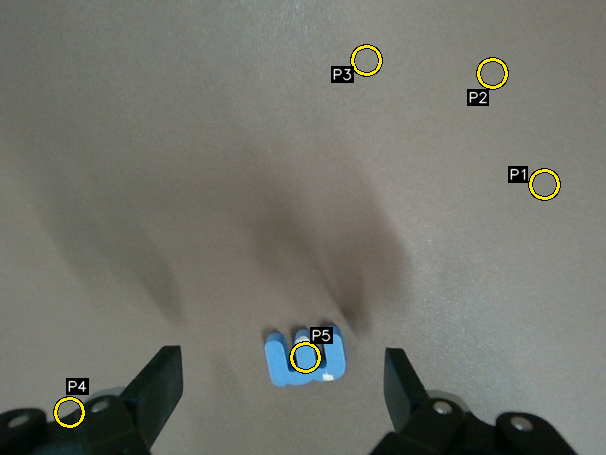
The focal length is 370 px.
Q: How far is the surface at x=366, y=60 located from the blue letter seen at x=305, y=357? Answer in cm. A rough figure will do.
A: 13
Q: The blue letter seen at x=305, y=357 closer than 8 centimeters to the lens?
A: No
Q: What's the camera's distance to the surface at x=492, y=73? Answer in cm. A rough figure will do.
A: 15
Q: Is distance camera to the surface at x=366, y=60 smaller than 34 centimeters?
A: Yes
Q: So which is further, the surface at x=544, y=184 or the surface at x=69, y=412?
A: surface at x=69, y=412
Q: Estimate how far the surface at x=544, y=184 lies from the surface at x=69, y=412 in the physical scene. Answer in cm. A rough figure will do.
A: 26
